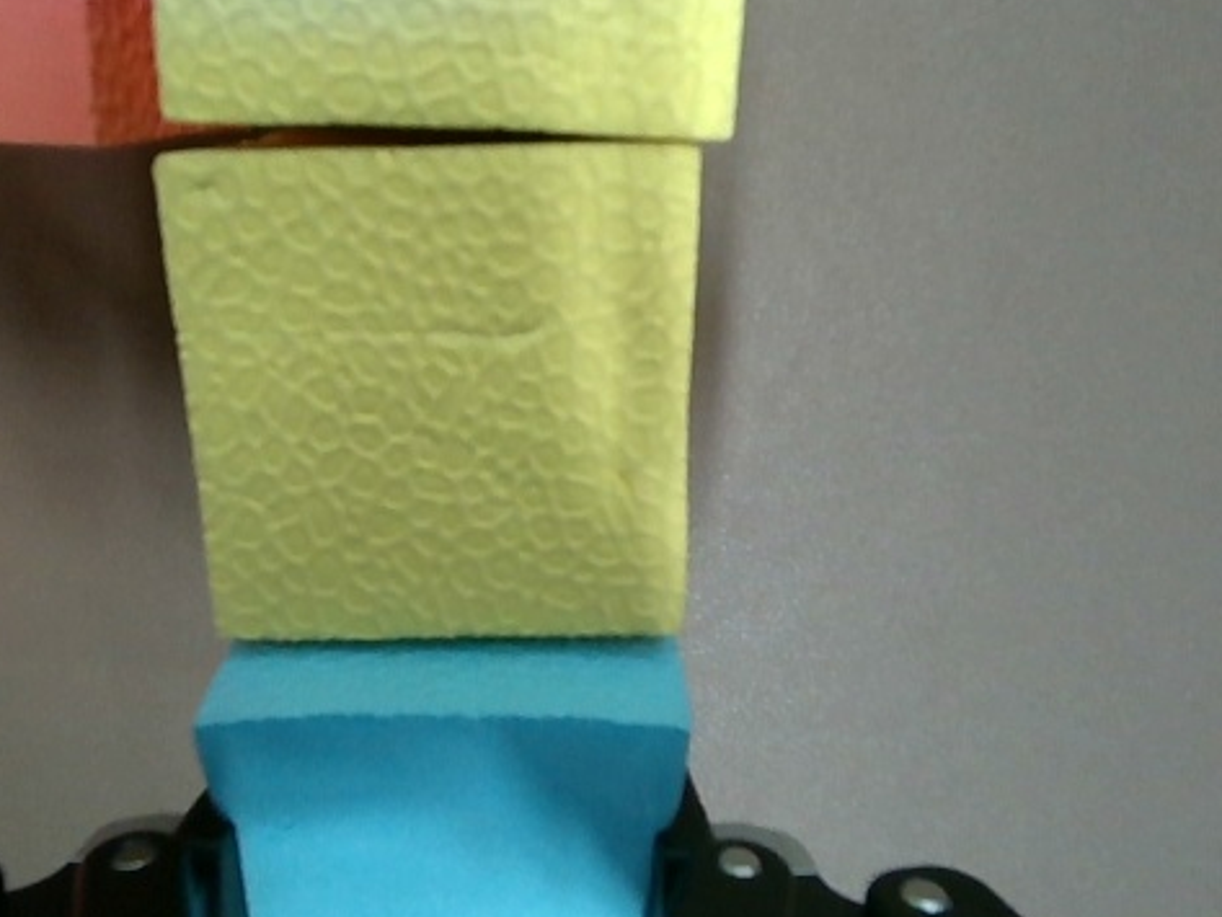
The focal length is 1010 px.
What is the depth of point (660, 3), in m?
0.099
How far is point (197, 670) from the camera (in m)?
0.197
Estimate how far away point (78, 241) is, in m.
0.171
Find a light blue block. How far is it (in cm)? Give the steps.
Position in the image: (448, 807)
Endpoints: (241, 836), (652, 836)
Apparent size = 652 - 241 = 411 px
True size ~ 5.1 cm
Distance from the camera = focal length * true size / apparent size = 1010 * 5.1 / 411 = 12.5 cm
